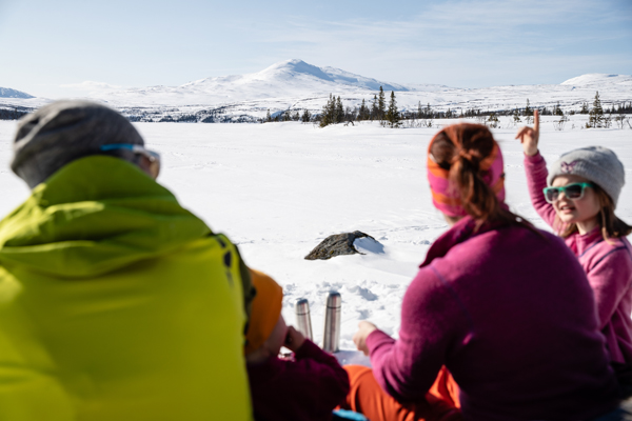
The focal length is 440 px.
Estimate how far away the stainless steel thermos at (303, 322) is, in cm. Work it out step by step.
Edges: (301, 298), (306, 337)
True size parallel to the image plane ≈ 21.8 cm
Size in pixels = √((306 - 301)² + (337 - 298)²) = 39 px
Distance = focal length · true size / size in pixels = 440 · 21.8 / 39 = 245.9 cm
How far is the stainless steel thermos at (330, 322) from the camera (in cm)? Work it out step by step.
Edges: (334, 291), (331, 352)
True size parallel to the image plane ≈ 34.8 cm
Size in pixels = √((334 - 331)² + (352 - 291)²) = 61 px
Distance = focal length · true size / size in pixels = 440 · 34.8 / 61 = 251.0 cm
